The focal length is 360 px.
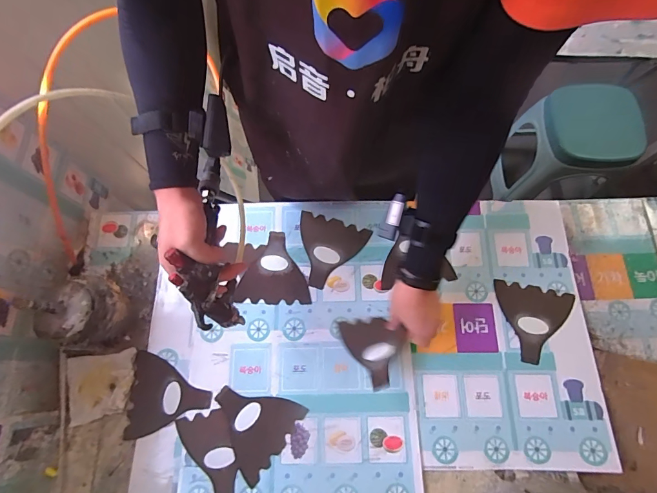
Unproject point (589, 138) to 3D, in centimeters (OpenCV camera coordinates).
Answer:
(78.3, -32.4, 108.9)

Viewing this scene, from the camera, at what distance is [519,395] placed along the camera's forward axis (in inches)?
23.50

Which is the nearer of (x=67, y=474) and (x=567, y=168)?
(x=67, y=474)

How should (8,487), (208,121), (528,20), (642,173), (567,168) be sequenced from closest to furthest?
(528,20) → (208,121) → (8,487) → (567,168) → (642,173)

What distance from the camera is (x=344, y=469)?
56.0 cm

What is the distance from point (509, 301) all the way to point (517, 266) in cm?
6.8

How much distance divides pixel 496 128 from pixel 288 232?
0.40 m

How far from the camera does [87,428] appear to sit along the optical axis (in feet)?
1.93

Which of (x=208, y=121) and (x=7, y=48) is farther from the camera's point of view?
(x=7, y=48)

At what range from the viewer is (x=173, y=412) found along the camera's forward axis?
1.959ft

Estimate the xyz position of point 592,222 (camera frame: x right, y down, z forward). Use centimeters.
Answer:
(50.1, -4.5, 68.9)

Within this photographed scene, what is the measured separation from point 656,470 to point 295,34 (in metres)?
0.80

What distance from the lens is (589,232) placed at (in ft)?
2.23

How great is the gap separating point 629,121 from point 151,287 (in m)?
1.34

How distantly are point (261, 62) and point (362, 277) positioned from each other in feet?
1.30

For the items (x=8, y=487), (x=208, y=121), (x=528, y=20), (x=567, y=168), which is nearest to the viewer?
(x=528, y=20)

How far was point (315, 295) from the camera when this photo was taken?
2.131 feet

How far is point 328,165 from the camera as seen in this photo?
47.6 cm

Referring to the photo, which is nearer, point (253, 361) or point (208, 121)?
point (208, 121)

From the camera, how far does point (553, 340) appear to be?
0.62m

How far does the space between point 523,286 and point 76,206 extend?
2.728 ft

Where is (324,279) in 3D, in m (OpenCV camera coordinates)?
(-0.006, 0.059, 0.657)

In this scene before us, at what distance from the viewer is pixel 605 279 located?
0.66m
